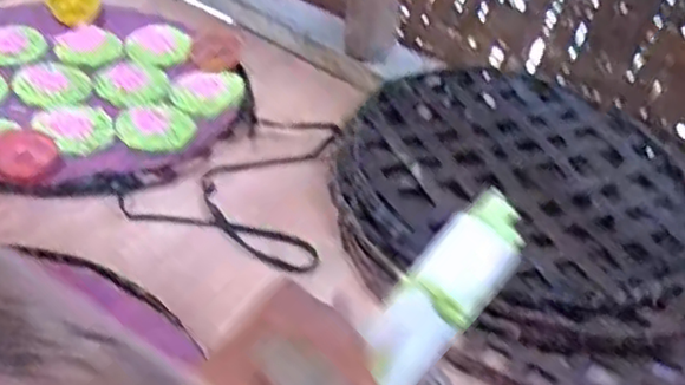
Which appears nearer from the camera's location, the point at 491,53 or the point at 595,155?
the point at 595,155

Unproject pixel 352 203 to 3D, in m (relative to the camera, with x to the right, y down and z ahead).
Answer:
(0.009, 0.011, 0.736)

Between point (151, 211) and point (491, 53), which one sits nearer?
point (151, 211)

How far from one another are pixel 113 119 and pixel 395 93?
308 millimetres

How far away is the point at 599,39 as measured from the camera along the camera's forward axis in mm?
946

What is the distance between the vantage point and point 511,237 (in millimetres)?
361

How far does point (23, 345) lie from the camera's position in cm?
15.8

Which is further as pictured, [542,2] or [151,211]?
[542,2]

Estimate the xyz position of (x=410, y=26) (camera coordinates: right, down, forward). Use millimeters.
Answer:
(89, -222, 1067)

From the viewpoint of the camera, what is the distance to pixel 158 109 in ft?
2.712

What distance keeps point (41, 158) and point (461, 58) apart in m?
0.562

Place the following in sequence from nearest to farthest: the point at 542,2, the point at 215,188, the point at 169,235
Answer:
1. the point at 169,235
2. the point at 215,188
3. the point at 542,2

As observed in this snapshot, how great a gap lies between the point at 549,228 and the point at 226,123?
347 millimetres

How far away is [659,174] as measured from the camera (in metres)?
0.834

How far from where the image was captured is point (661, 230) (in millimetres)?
770

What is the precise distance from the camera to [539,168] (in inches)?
32.31

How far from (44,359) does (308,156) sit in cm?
65.1

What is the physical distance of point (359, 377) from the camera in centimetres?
24.9

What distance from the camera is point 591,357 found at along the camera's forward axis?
0.642 metres

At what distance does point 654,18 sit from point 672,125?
123 mm

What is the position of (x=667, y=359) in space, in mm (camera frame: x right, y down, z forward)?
(264, 138, 654)

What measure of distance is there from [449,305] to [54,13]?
2.438ft

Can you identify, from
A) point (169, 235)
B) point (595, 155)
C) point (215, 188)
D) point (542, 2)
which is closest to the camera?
point (169, 235)
